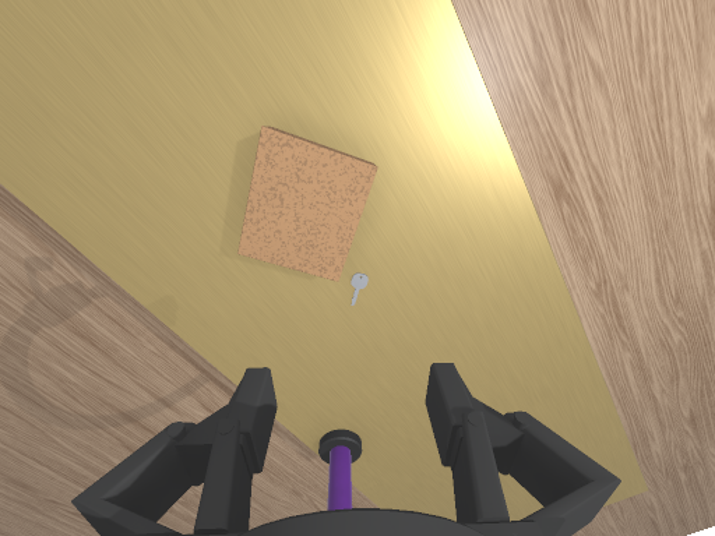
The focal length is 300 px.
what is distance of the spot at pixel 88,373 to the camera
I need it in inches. Maybe 64.9 in.
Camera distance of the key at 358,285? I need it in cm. Close to 46.6 cm.
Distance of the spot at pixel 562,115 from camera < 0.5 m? no
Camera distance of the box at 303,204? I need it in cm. Roughly 35.9 cm from the viewpoint.
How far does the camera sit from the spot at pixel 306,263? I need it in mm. It's roughly 391 mm from the lens.
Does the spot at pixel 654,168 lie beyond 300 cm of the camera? no
